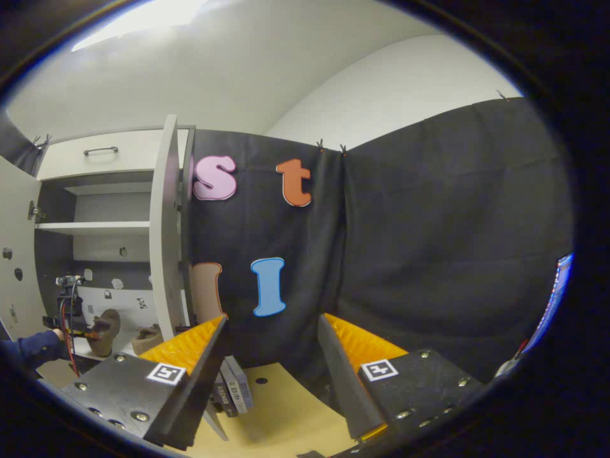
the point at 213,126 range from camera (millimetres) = 2176
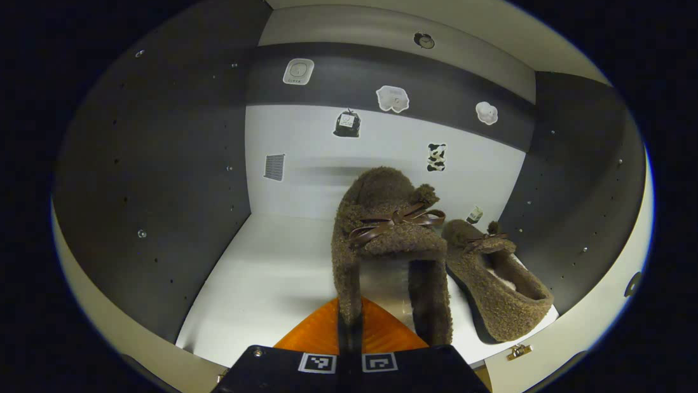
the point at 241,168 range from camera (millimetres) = 266
